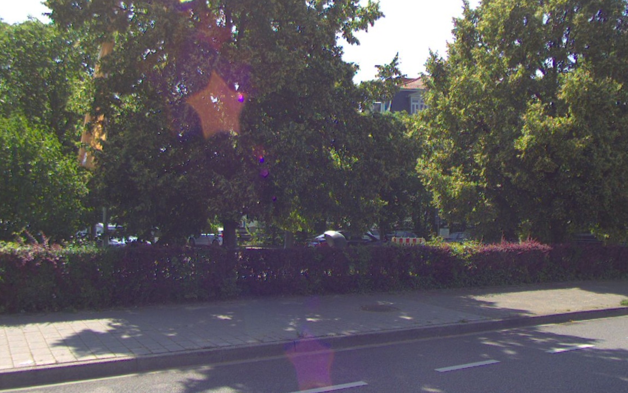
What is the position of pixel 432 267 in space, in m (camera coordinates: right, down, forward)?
(2.72, 1.59, 12.54)

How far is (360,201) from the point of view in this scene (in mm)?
13428

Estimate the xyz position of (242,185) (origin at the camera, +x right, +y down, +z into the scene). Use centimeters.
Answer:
(-134, -19, 1004)

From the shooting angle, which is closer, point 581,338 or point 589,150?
point 581,338

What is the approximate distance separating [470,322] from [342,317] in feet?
6.81

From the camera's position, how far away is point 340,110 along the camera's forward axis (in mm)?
11712

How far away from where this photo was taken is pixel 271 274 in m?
10.1

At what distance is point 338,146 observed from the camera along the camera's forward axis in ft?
43.0

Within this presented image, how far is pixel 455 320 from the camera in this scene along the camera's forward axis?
847cm

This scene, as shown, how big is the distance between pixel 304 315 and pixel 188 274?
2.35 m

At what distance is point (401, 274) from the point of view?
1206cm

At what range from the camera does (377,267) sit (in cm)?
1164

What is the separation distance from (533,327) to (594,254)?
8.98 m

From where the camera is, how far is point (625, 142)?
678 inches

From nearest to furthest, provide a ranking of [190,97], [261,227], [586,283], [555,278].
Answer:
[190,97]
[586,283]
[555,278]
[261,227]

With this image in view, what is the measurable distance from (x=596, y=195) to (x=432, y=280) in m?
6.31

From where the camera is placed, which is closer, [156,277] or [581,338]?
[581,338]

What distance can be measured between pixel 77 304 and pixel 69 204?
2621 mm

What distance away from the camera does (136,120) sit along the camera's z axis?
34.8ft

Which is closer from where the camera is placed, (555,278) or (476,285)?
(476,285)

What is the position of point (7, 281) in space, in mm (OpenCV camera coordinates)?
(-4532, 1200, 7724)

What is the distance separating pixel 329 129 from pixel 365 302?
146 inches

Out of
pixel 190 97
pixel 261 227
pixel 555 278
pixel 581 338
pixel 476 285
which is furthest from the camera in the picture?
pixel 261 227
